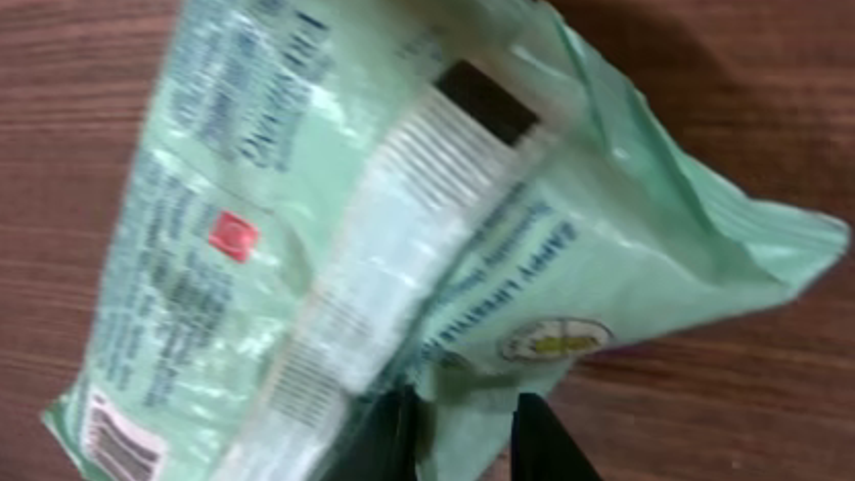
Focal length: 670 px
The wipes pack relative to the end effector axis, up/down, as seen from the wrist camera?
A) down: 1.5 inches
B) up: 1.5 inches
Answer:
B)
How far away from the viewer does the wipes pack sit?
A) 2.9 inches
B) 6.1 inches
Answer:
A)
